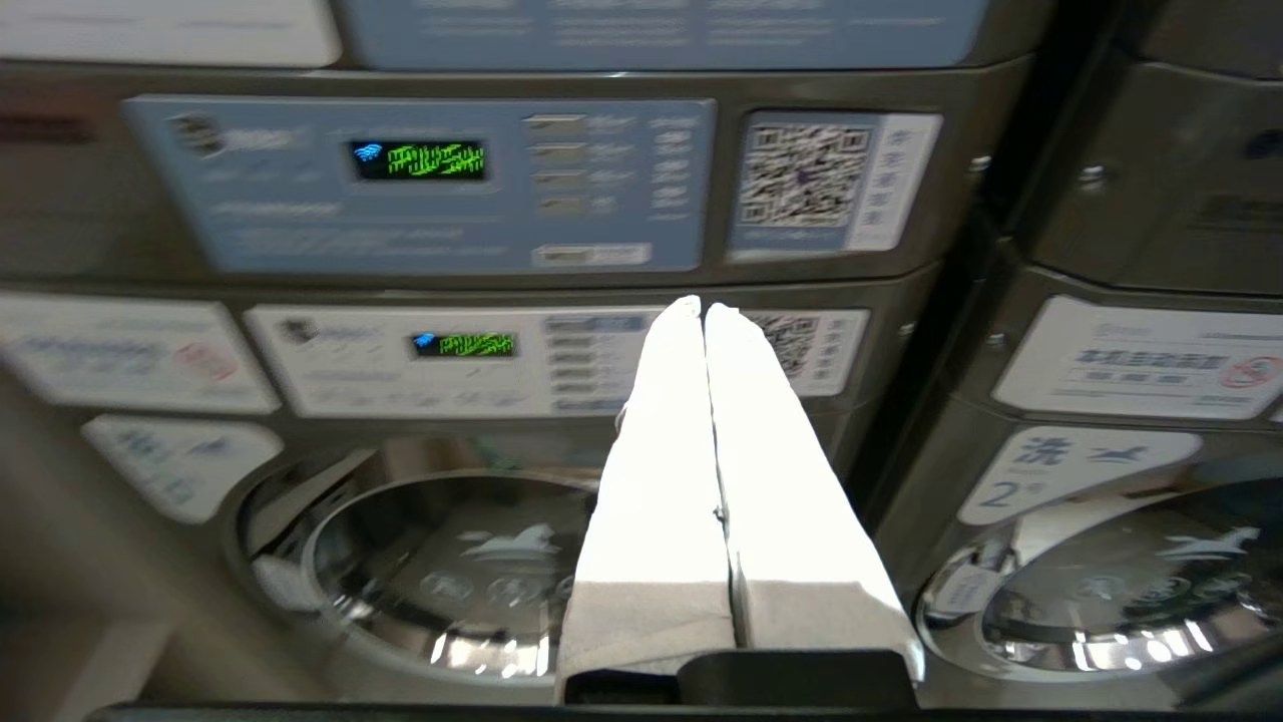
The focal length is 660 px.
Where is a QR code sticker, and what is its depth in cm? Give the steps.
Pixel: (804, 163)
Edge pixels: (744, 173), (861, 177)
Size in pixels = √((861 - 744)² + (177 - 173)²) = 117 px
True size ≈ 6.6 cm
Depth = focal length × true size / size in pixels = 660 × 6.6 / 117 = 37.2 cm
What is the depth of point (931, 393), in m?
0.57
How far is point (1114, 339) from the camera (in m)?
0.45
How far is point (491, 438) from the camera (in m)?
0.52
